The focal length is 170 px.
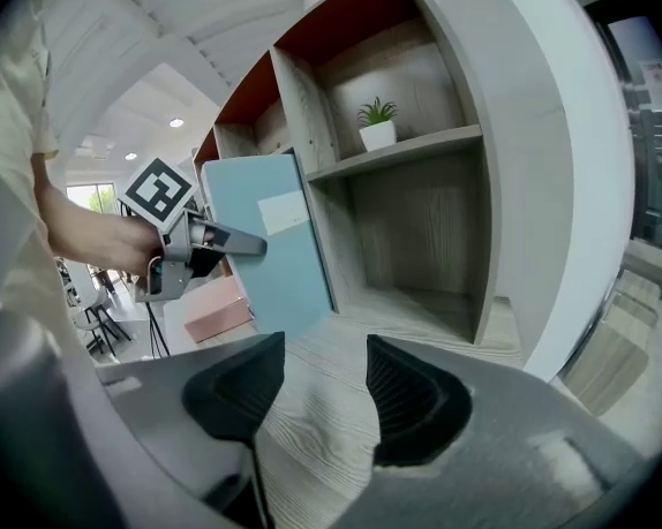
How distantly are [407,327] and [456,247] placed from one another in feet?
0.57

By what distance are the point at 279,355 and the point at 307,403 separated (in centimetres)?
16.1

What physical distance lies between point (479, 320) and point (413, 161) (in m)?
0.28

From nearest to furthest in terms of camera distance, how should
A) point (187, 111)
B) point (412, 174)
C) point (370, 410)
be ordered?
point (370, 410), point (412, 174), point (187, 111)

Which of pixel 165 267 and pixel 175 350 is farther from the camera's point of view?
pixel 175 350

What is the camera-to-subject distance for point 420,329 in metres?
0.27

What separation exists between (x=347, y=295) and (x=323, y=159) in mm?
282

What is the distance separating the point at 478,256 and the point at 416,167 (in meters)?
0.20

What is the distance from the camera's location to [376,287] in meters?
0.42

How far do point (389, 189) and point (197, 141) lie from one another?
14.600 ft

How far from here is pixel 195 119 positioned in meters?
2.24

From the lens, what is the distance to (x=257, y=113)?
39.0 centimetres

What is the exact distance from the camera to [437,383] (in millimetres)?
50

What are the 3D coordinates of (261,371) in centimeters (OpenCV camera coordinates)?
(-3.3, 5.3, 7.5)

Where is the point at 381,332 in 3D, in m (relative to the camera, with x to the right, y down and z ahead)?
(0.086, 0.117, 0.287)

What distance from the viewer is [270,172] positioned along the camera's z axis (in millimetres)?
234

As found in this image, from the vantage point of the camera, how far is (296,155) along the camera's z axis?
0.822 feet

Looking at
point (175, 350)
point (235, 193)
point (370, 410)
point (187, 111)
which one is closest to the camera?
point (370, 410)

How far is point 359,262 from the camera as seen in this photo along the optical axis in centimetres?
41.2

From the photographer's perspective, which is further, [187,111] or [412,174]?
[187,111]

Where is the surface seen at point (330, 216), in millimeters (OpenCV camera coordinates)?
(-1, -91, 318)

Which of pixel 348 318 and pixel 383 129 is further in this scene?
pixel 348 318

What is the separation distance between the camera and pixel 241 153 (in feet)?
1.44
